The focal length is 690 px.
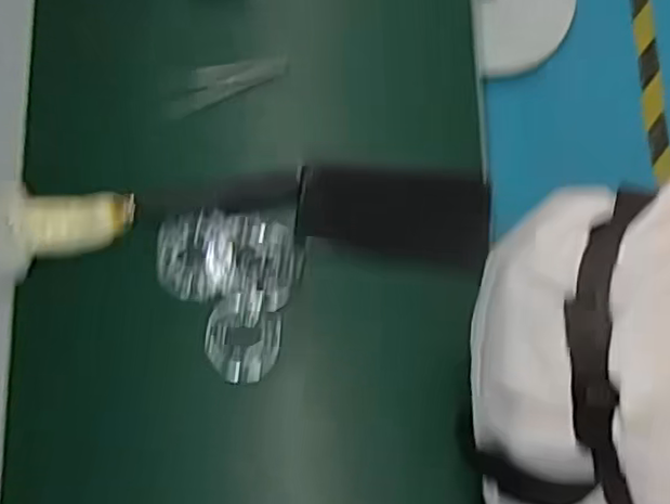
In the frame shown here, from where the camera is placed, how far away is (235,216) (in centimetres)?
56.4

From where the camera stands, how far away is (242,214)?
56.6cm

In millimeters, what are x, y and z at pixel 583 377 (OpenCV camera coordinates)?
(119, 60, 328)

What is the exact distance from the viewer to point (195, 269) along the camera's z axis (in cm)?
56.0

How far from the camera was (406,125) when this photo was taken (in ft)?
2.65

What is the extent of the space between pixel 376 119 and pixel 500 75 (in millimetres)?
747

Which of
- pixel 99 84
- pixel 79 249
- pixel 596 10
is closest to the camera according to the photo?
pixel 79 249

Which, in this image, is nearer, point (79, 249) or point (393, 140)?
point (79, 249)

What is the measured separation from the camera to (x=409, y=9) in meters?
0.74

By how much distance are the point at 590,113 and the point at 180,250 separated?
1153mm

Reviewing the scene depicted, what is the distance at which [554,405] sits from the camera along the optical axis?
33.7cm

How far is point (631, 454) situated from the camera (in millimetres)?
270

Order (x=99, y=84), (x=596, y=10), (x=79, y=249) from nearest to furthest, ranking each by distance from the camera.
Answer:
(x=79, y=249) → (x=99, y=84) → (x=596, y=10)

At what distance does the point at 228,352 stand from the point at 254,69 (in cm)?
24.3

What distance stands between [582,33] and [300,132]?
90.1 centimetres

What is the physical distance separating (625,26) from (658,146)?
0.906 ft

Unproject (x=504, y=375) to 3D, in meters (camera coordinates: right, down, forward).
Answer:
(0.092, 0.067, 0.373)

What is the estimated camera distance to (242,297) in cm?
56.0

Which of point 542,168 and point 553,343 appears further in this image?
point 542,168

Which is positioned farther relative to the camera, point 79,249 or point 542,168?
point 542,168

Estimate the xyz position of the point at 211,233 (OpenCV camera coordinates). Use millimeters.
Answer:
(-101, -15, 563)

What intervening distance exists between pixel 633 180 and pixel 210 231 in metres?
1.15

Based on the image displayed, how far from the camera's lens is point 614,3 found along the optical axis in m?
1.43
